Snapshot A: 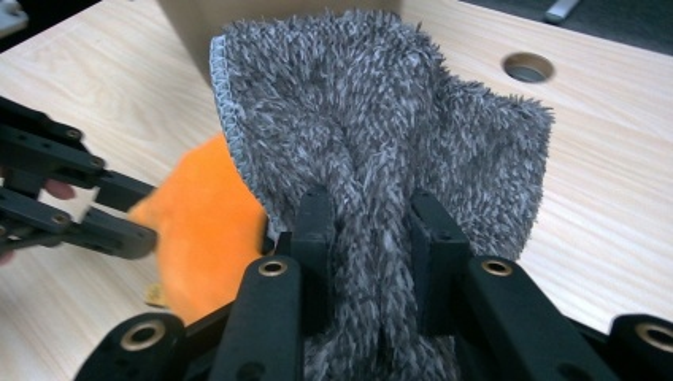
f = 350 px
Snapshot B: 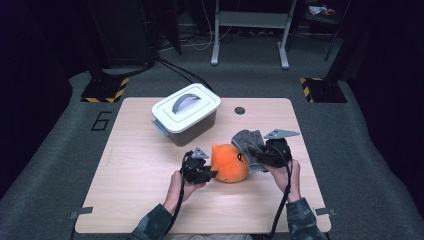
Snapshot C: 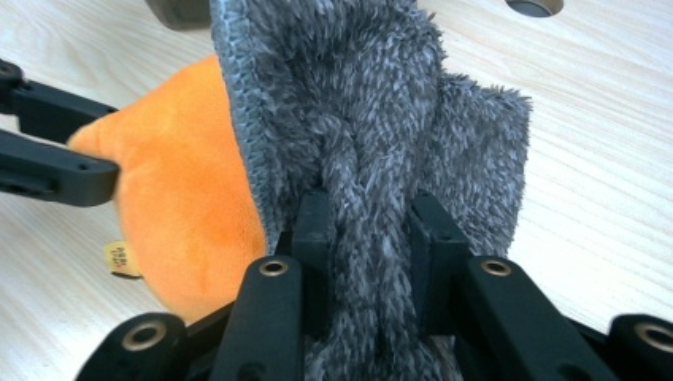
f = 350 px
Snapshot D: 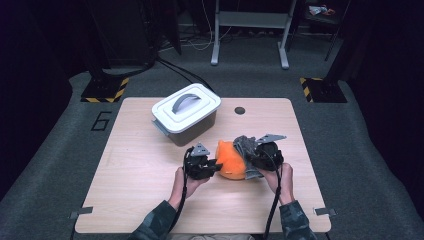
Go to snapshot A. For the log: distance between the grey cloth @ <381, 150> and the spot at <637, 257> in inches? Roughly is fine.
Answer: I get 10 in.
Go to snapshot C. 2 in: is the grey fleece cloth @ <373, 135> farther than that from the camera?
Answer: yes
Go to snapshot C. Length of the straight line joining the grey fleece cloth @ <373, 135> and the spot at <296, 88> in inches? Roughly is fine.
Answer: Roughly 1 in in a straight line.
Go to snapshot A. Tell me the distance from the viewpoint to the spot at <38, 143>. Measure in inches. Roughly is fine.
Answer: I'd estimate 7 in.
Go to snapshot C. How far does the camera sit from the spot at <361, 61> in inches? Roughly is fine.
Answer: It's 4 in away.
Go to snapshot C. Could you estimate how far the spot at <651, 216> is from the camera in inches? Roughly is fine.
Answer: Roughly 8 in.
